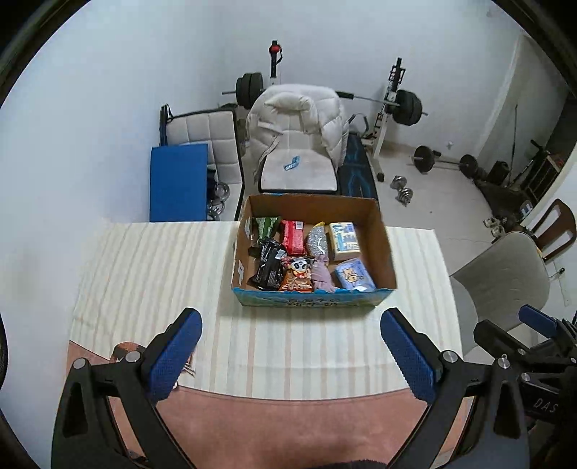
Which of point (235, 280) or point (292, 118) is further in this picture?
point (292, 118)

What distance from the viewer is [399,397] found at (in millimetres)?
380

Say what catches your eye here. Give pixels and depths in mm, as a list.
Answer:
- cardboard box (382, 249): 490 mm
- cream striped-cloth desk (152, 274): 531 mm
- white rack (379, 133): 1736 mm
- cream puffer jacket (299, 115): 1155 mm
- lilac cloth (321, 276): 506 mm
- red packet (294, 236): 571 mm

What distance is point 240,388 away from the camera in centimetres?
39.8

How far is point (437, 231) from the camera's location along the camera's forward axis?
154.4 centimetres

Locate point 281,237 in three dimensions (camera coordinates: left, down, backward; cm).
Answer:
(2.2, -1.8, -59.1)

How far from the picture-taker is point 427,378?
6.1cm

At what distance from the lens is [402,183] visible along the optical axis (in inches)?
66.86

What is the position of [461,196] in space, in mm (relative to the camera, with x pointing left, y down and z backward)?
(-1836, -516, -1823)

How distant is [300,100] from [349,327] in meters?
1.158

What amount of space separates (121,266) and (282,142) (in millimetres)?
1122

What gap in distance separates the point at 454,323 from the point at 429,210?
4.940 feet

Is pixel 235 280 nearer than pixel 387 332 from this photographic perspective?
No

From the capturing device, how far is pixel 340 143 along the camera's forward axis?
1246 mm

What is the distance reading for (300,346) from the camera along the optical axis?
1.494 ft

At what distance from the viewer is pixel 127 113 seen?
595 mm

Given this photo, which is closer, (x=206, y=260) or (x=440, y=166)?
(x=206, y=260)

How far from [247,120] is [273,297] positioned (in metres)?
1.165
